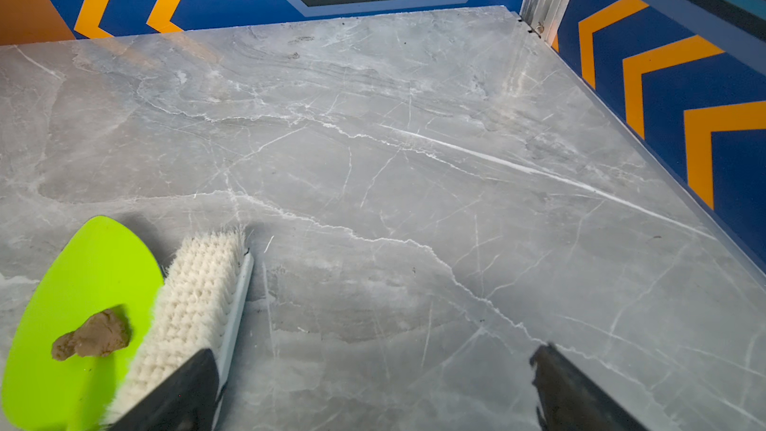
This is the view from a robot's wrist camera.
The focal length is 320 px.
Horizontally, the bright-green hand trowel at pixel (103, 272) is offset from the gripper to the left.
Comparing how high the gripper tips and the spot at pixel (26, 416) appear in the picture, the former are higher.
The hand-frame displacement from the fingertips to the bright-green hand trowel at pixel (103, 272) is 15.7 cm to the left, 3.5 cm down and 7.7 cm forward.
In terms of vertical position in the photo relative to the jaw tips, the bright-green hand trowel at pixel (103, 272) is further up.
